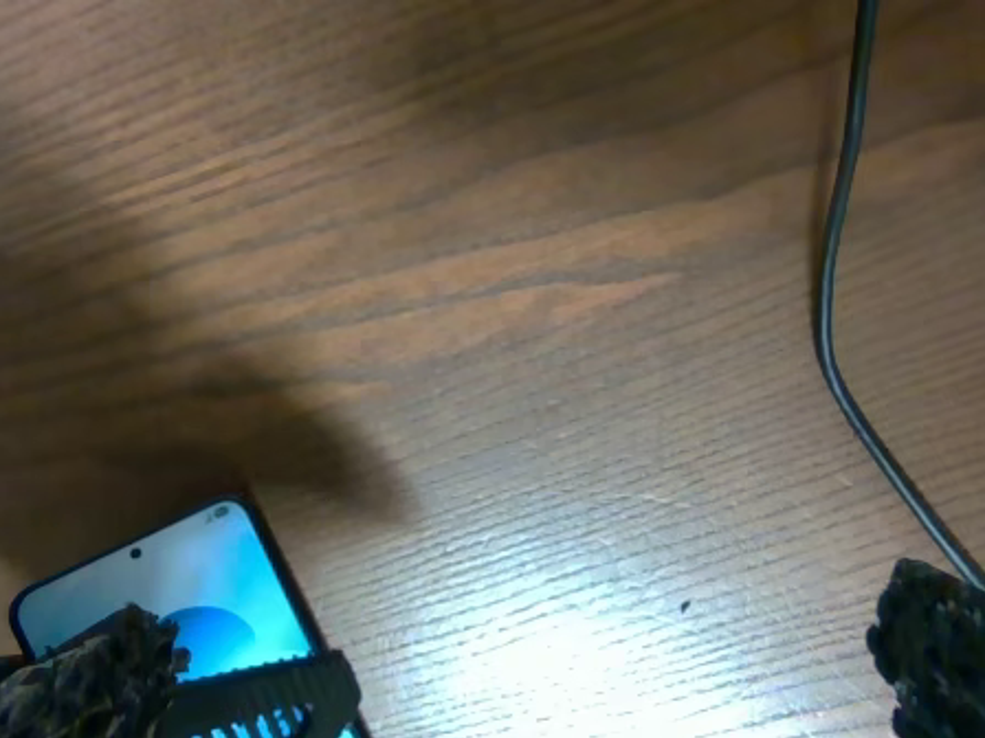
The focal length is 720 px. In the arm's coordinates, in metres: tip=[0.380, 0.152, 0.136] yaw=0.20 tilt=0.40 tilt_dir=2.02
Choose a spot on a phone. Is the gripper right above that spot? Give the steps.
Phone: pixel (201, 572)
Going straight down, the gripper lands at: (540, 478)
Gap right in the image ~ -0.112 m
Gap up in the image ~ -0.032 m
Image right, in the arm's axes = (cos(yaw), sin(yaw)) = (cos(0.20), sin(0.20)) = (0.980, 0.199)
Image up, in the arm's axes = (-sin(yaw), cos(yaw)) = (-0.199, 0.980)
Move = gap right * image right + gap up * image up = -0.112 * (0.980, 0.199) + (-0.032) * (-0.199, 0.980) = (-0.103, -0.054) m
Goal = tip + move = (0.380, 0.152) + (-0.103, -0.054) = (0.277, 0.098) m
Length of the move = sqrt((-0.103)**2 + (-0.054)**2) = 0.116 m
Lined up (within 0.02 m)? 0.116 >= 0.02, so no
